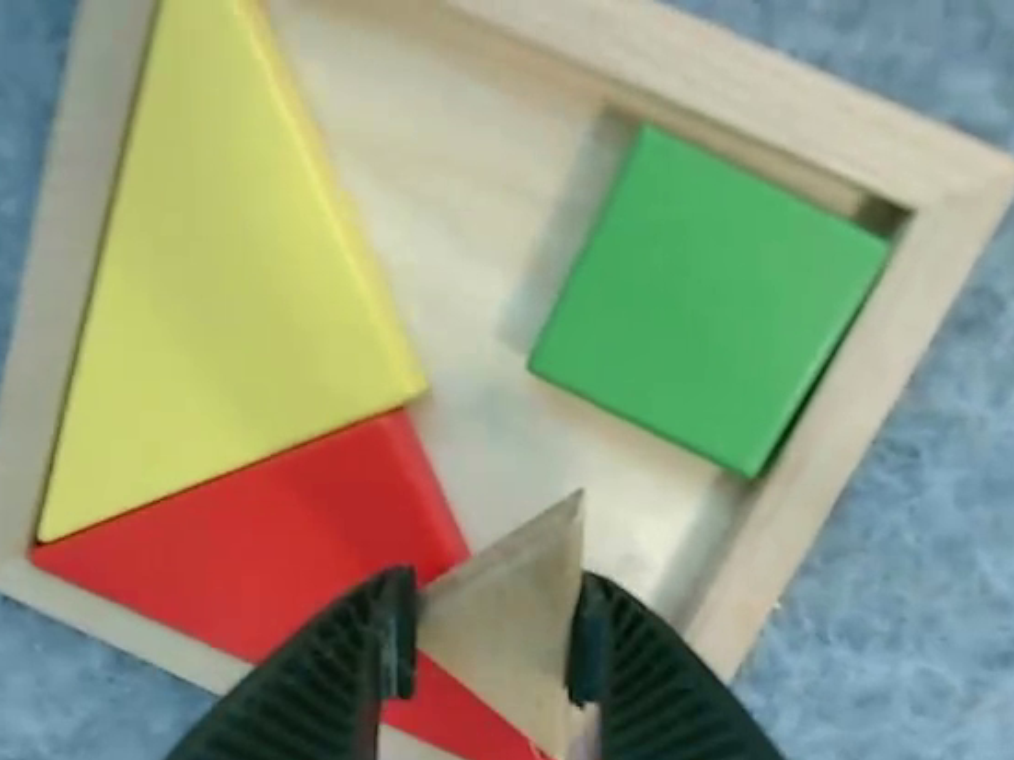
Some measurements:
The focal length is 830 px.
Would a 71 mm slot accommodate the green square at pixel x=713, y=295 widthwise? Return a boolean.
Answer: True
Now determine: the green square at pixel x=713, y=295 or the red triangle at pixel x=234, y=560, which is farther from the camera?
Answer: the red triangle
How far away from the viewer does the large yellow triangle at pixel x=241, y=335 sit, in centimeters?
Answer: Close to 12.0 cm.
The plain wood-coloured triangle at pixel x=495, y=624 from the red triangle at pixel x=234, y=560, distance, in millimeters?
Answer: 45 mm
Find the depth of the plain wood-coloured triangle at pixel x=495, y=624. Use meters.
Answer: It's about 0.116 m away.
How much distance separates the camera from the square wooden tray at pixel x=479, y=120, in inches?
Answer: The depth is 4.5 in.
